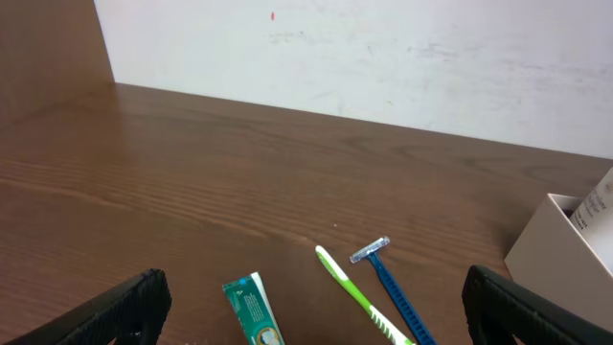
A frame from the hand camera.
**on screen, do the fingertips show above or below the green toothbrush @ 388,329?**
In the picture, the fingertips are above the green toothbrush @ 388,329.

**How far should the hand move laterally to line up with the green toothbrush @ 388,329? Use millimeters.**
64 millimeters right, approximately.

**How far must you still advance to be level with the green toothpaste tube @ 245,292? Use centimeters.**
Around 12.1 centimeters to go.

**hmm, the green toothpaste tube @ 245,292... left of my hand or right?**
Left.

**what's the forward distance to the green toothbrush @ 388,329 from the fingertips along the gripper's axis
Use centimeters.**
Around 9.6 centimeters to go.

